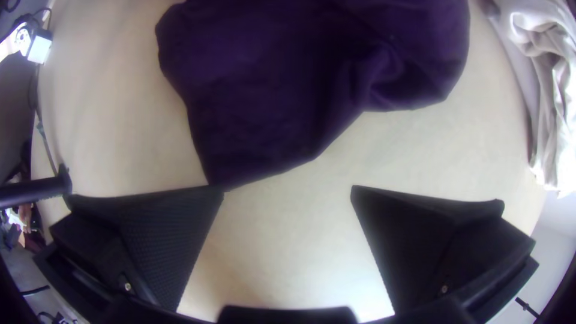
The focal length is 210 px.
Looking at this photo, what's the depth of the surface at 146,17? Round it.
Answer:
Close to 14 centimetres.
Could you tell me how far apart the surface at 398,62 and the surface at 146,17 really are? Round it.
Answer:
Roughly 22 centimetres.
Please report the distance between the lens and the surface at 260,103. Round it.
Answer:
Its depth is about 13 centimetres.
So how far away from us is the surface at 271,44 in this picture? Round it.
Answer:
That's 13 centimetres.
